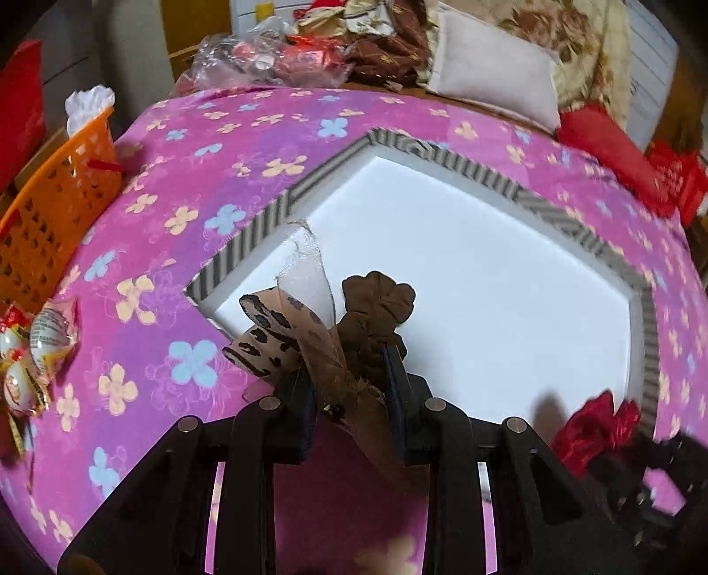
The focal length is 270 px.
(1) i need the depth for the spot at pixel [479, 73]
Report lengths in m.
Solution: Approx. 0.49 metres.
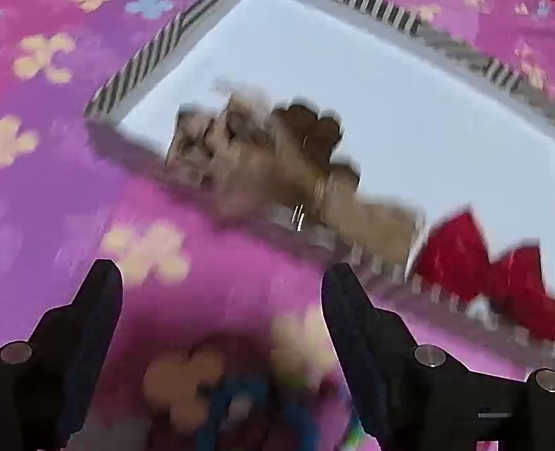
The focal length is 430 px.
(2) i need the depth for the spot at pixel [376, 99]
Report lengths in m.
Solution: Approx. 0.30 metres.
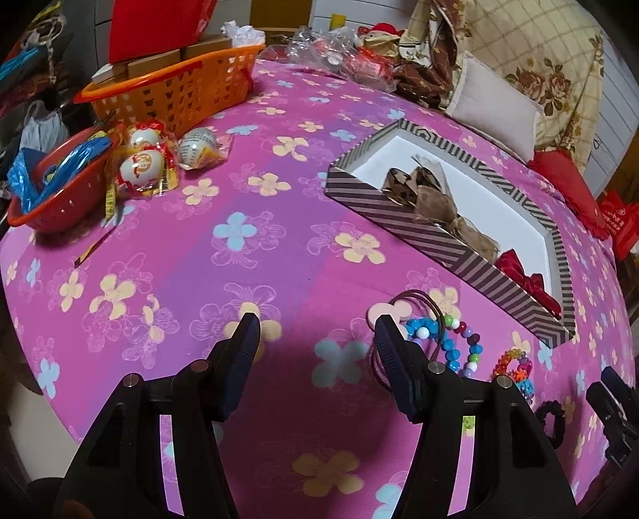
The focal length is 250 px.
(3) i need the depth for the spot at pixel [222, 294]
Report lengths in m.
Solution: Approx. 0.17 metres.
